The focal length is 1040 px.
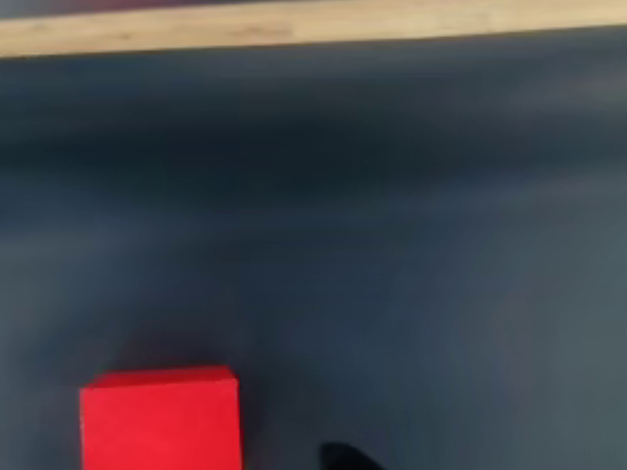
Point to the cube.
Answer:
(163,457)

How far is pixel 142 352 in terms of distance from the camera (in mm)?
204

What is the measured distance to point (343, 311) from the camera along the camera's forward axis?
21.1 cm

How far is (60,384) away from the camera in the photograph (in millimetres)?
201

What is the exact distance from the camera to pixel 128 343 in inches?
8.03

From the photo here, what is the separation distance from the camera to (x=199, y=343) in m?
0.206

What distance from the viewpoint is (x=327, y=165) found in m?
0.210
